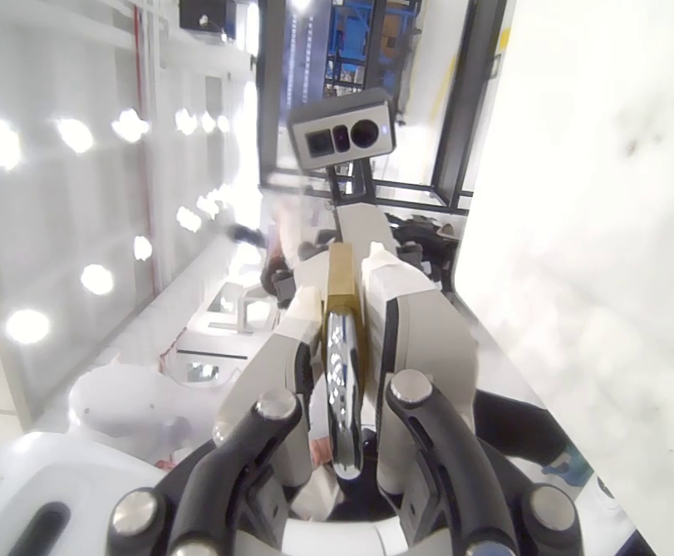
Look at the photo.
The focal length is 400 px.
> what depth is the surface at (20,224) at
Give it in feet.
The surface at (20,224) sits about 14.0 ft away.
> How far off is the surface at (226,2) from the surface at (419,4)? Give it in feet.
About 6.5 ft.
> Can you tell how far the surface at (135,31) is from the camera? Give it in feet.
16.4 ft or so.
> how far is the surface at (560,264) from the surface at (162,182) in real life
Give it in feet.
About 19.9 ft.
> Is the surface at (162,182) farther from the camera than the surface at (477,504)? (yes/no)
Yes
